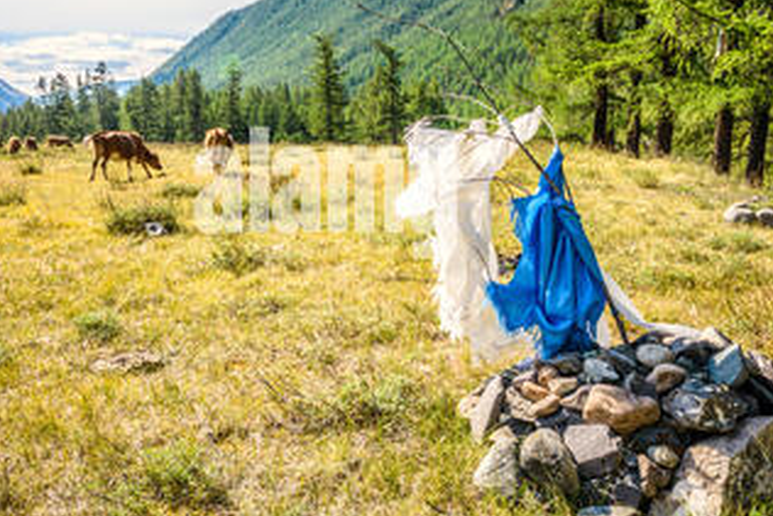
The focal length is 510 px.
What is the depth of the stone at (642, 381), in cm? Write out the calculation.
Edge pixels: (623, 383), (656, 383)
Physical size ≈ 22.2 cm
Size in pixels = 656 − 623 = 33 px
Depth = focal length × physical size / size in pixels = 510 × 22.2 / 33 = 343.1 cm
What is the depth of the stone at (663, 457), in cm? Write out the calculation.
Edge pixels: (646, 449), (679, 461)
Physical size ≈ 21.7 cm
Size in pixels = √((679 − 646)² + (461 − 449)²) = 35 px
Depth = focal length × physical size / size in pixels = 510 × 21.7 / 35 = 316.2 cm
